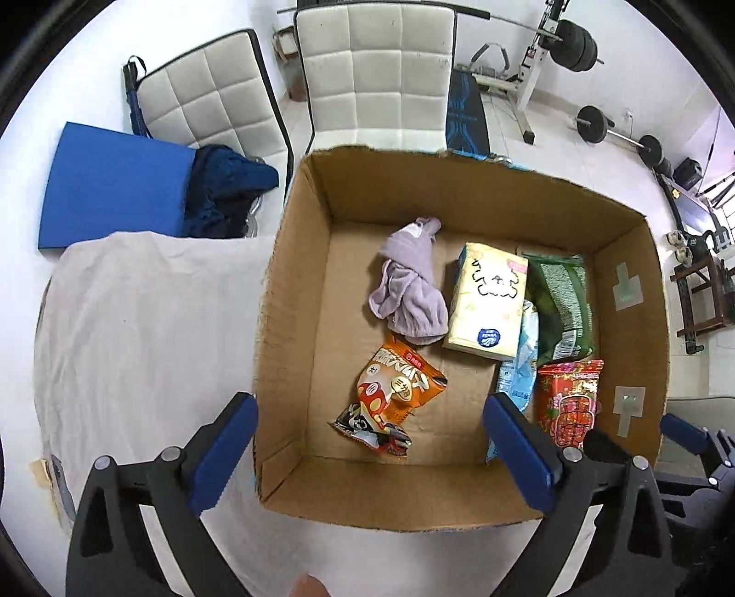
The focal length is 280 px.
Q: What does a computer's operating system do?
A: It manages the computer's hardware and lets other programs run on it.
Q: How much distance separates the camera from the red packet at x=570, y=399? Measure in mm.
A: 204 mm.
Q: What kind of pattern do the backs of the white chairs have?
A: A grid of padded squares
Q: Straight-line distance, the red packet at x=570, y=399 to the open cardboard box at x=294, y=321? Measure in mm.
A: 253 mm.
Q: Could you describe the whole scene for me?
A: An open cardboard box sits on a pale cloth, holding several colourful packets, a yellow and white pack with a cartoon face, and a twisted lilac cloth. Dark gripper jaws with blue pads reach in from the bottom of the view. Behind the box are white padded chairs and some weightlifting equipment on a tiled floor.
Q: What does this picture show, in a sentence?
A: It shows a gripper's view down into an open cardboard box of snack-like packets and a lilac cloth, in a room with chairs and gym weights.
